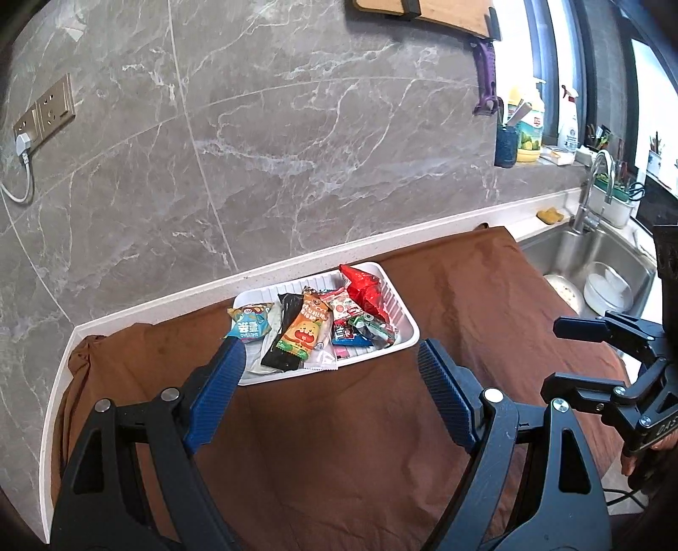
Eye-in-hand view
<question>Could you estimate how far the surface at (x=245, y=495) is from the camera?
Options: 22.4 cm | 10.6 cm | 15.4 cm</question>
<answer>22.4 cm</answer>
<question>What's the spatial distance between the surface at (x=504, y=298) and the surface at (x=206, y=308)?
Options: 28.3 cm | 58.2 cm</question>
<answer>58.2 cm</answer>
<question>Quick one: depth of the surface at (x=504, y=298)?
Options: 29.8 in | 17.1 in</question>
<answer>17.1 in</answer>
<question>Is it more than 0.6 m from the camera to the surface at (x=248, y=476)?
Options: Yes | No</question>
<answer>No</answer>
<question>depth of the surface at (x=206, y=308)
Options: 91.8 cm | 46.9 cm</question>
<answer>46.9 cm</answer>
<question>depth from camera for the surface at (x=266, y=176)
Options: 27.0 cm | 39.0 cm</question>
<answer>39.0 cm</answer>
